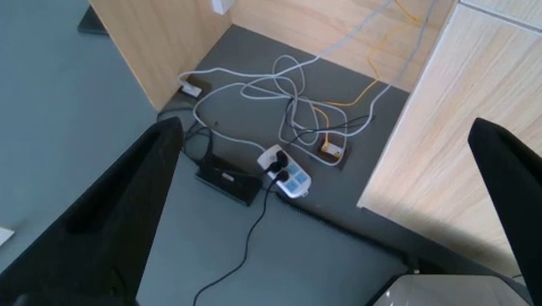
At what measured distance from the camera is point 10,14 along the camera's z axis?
4.773ft

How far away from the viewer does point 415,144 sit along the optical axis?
2.204 ft

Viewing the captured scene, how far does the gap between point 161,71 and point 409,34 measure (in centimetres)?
72.5

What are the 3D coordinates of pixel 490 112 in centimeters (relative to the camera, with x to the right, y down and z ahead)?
(31.6, -5.8, 51.9)

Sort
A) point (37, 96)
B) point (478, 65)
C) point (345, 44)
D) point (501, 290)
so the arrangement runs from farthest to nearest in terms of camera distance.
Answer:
point (37, 96), point (345, 44), point (501, 290), point (478, 65)

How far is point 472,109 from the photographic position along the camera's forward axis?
0.534m

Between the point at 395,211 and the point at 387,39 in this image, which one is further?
the point at 387,39

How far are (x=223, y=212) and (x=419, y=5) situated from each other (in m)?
0.756

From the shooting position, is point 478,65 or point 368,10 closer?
point 478,65

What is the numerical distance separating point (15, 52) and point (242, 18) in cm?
79.3

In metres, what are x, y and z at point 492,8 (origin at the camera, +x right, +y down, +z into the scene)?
(0.247, -0.160, 0.398)

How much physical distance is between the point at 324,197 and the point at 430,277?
14.40 inches

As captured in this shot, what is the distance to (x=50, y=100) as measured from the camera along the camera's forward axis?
1.280m

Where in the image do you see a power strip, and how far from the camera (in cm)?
(291, 168), 109.6 cm

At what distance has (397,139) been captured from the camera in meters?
0.684

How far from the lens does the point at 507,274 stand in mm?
928

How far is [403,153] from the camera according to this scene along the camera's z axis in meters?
0.715

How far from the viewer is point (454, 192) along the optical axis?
736 millimetres
